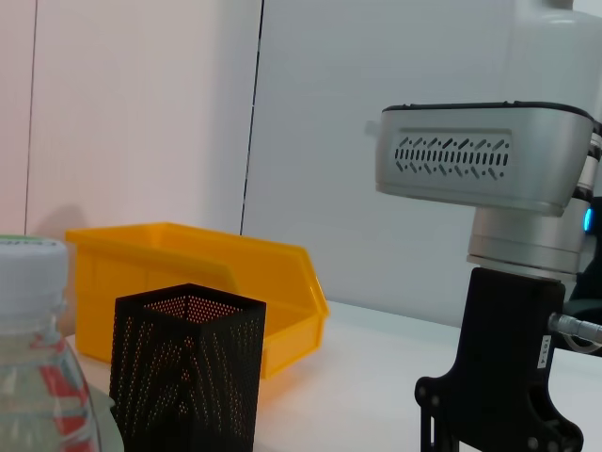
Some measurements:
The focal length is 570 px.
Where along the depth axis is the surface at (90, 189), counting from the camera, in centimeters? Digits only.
62.3

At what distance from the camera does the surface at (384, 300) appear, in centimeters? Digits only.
83.7

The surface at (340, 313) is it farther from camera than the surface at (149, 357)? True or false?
True

